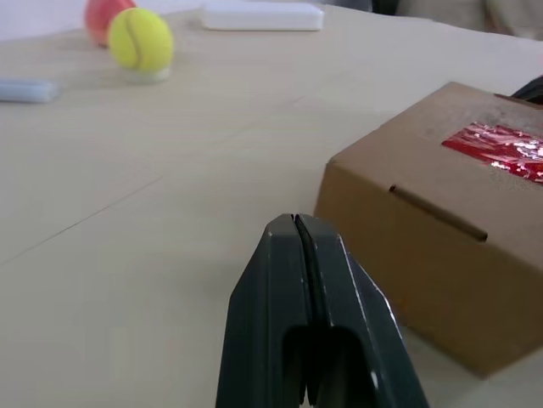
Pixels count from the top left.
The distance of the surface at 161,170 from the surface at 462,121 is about 189 millimeters.
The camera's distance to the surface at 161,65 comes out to 349 millimeters.
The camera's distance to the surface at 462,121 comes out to 172 millimeters.
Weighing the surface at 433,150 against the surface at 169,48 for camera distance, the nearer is the surface at 433,150.
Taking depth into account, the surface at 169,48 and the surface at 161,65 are 20 millimeters apart.
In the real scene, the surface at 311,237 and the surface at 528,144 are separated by 142 millimeters, point to point.
